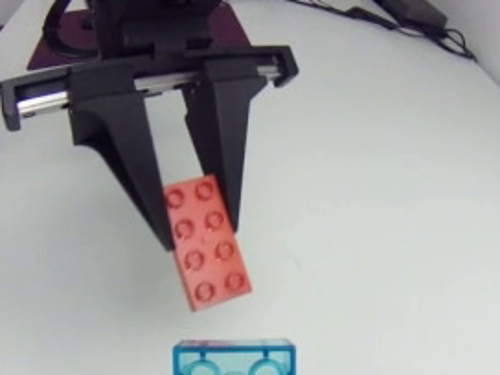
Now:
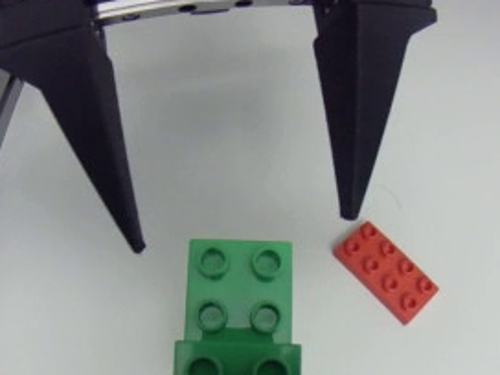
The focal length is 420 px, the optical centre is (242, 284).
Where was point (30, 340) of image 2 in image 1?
out of view
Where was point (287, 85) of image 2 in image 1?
hidden
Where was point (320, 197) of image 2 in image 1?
hidden
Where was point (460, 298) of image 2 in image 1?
[351, 336]
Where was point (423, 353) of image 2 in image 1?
out of view
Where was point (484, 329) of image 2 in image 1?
[373, 359]
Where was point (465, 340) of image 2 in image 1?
[357, 368]
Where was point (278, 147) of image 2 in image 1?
hidden
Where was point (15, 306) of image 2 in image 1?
out of view
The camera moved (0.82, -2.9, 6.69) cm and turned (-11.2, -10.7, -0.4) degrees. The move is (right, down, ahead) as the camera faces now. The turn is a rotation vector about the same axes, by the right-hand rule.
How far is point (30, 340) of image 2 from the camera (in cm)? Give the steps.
In image 1: out of view, so can't triangulate
Depth ≈ 24.8 cm
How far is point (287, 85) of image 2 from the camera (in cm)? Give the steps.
In image 1: hidden, so can't triangulate
Depth ≈ 31.7 cm
